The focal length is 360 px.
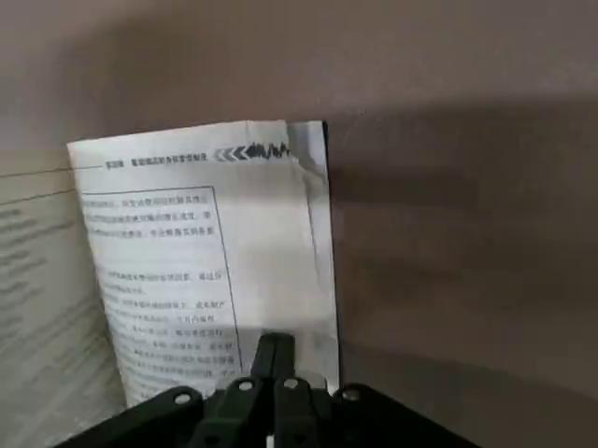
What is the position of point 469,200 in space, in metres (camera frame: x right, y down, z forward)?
(0.050, -0.007, 0.106)

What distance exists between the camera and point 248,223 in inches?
5.55

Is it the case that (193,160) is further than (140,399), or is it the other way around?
(140,399)

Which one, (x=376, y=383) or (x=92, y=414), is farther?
(x=92, y=414)

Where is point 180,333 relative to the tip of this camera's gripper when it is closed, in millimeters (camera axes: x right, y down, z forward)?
(-45, -6, 5)

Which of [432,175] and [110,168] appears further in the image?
[110,168]

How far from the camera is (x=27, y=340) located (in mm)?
151

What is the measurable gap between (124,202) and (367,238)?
10.3 cm

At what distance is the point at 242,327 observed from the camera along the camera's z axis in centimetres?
15.2

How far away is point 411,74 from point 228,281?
0.101 meters

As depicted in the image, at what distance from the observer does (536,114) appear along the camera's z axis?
92 mm

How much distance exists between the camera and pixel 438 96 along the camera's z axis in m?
0.105

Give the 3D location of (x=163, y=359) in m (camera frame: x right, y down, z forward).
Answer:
(-0.063, 0.062, 0.166)

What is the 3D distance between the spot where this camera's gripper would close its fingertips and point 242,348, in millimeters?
16

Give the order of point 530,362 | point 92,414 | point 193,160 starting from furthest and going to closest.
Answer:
point 92,414
point 193,160
point 530,362

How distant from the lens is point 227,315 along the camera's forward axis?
15.2 centimetres

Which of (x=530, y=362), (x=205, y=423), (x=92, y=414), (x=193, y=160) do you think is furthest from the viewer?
(x=92, y=414)

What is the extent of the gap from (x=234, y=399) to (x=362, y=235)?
67mm

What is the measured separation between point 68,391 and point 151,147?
4.74 inches

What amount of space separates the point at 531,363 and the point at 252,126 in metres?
0.118

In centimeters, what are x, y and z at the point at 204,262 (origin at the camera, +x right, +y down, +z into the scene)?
(-3.9, 1.5, 14.9)

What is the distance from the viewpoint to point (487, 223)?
0.105 m

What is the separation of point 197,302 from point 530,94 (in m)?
0.137

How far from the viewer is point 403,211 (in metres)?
0.119

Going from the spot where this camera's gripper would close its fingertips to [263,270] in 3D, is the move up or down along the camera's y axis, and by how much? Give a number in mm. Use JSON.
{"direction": "up", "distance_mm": 37}

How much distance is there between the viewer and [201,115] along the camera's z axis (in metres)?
0.162

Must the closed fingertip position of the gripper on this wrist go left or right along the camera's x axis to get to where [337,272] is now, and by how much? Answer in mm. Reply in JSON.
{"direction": "right", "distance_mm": 23}
